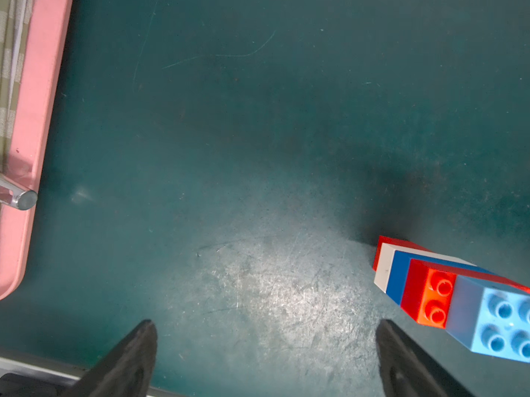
alignment move for the pink tray located at [27, 127]?
8.4 in to the left, 1.6 in up
sideways move needed to align with the small light-blue lego brick located at [497, 317]?
4.5 in to the right
how far do I still have to push forward to be even with the pink tray located at [27, 127]
6.5 in
Depth to the small light-blue lego brick located at [497, 317], please.
4.9 in
